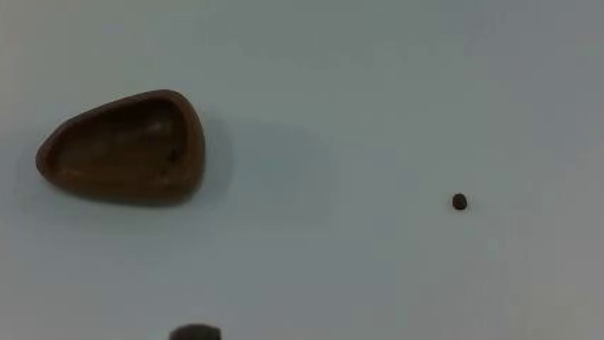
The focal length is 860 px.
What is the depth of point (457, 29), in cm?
57.5
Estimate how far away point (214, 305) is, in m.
0.439
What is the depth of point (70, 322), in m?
0.435
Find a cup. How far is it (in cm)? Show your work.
Pixel: (125, 146)
Edges: (40, 148), (204, 148)
Apparent size = 204 - 40 = 164 px
Real size ~ 9.3 cm
Distance = focal length * real size / apparent size = 860 * 9.3 / 164 = 48.8 cm
